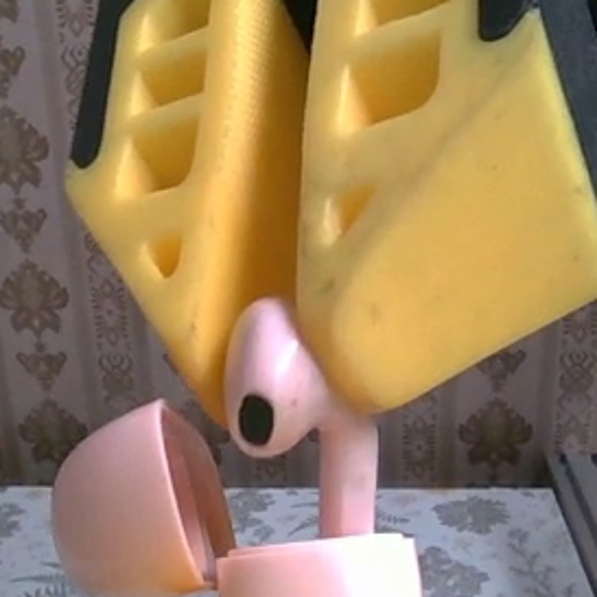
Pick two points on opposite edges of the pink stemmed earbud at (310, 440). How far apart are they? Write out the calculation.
True size ~ 2.4 cm
Edges: (232, 337), (373, 523)
Size in the image = sqrt((373 - 232)**2 + (523 - 337)**2) = 233 px
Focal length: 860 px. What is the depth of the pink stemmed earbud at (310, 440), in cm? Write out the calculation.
Distance from the camera = focal length * true size / size in the image = 860 * 2.4 / 233 = 8.9 cm
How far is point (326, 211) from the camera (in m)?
0.083
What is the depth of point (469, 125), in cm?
7.9
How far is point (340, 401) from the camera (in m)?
0.085
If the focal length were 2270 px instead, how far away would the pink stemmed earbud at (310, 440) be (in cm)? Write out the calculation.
Distance from the camera = focal length * true size / size in the image = 2270 * 2.4 / 233 = 23.4 cm
